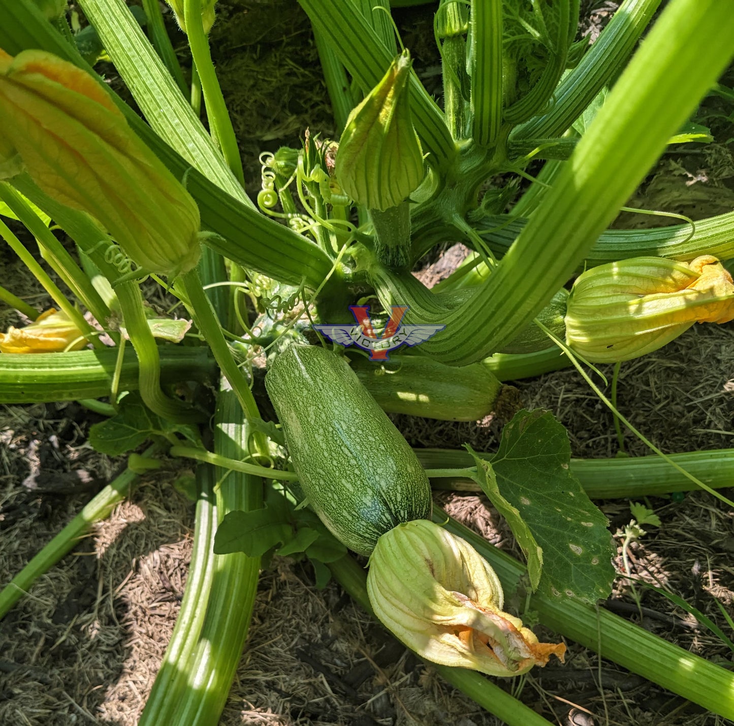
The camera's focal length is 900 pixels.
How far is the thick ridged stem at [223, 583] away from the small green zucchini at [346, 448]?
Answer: 17.2 cm
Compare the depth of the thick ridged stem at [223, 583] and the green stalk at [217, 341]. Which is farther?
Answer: The thick ridged stem
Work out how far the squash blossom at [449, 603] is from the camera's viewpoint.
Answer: 50.2 cm
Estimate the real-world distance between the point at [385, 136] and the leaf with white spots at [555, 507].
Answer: 29.1 cm
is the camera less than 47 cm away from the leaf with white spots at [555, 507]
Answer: No
